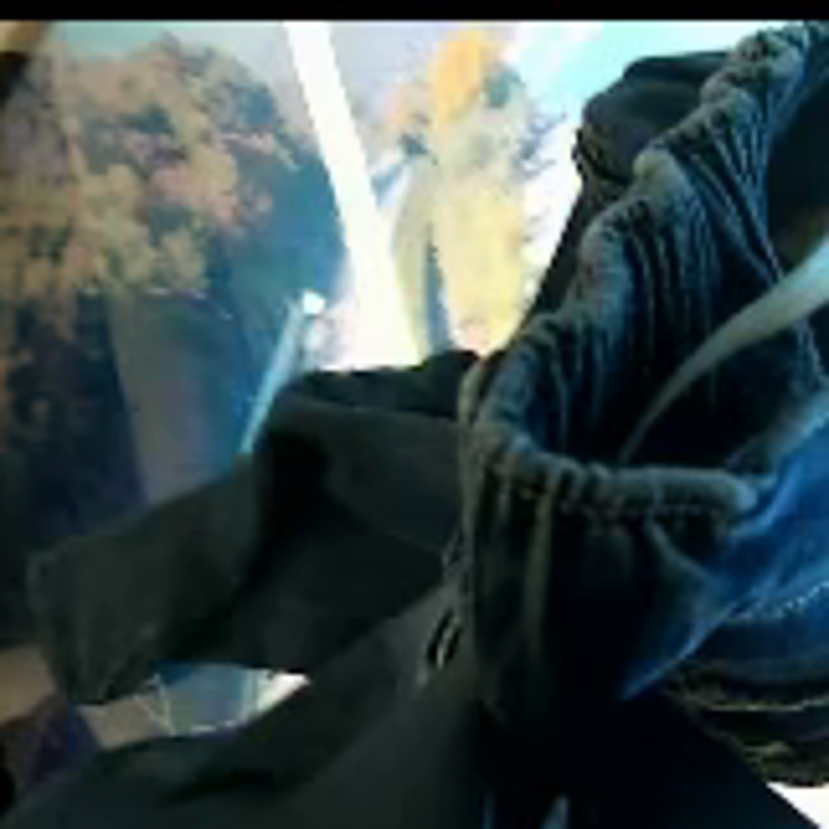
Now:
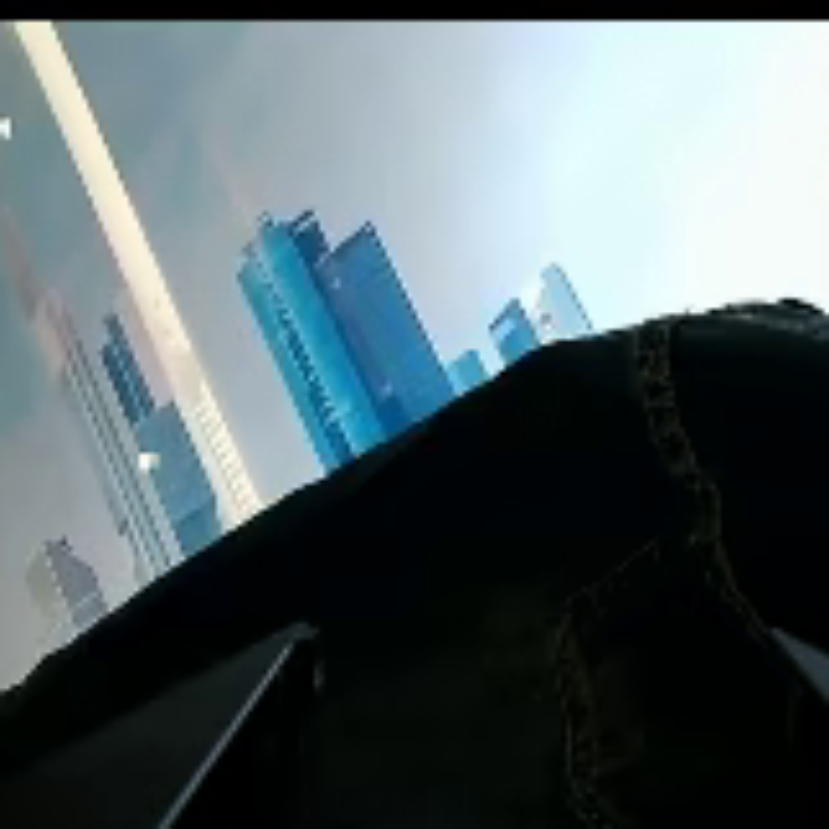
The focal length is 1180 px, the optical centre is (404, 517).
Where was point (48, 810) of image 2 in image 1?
on the gripper
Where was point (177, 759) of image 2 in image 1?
on the gripper
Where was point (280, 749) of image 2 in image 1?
on the gripper
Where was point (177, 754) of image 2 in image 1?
on the gripper
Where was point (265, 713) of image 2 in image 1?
on the gripper
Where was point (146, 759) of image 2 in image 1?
on the gripper
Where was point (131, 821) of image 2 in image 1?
on the gripper
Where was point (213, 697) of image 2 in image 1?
on the gripper
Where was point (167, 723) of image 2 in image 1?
on the gripper
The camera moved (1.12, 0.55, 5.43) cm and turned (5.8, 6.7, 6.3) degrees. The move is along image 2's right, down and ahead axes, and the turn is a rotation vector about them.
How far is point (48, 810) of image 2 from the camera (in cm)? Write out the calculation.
In image 1: it moves with the camera, so can't triangulate
Estimated depth ≈ 11.0 cm
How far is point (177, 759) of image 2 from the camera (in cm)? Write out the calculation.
In image 1: it moves with the camera, so can't triangulate
Estimated depth ≈ 12.2 cm
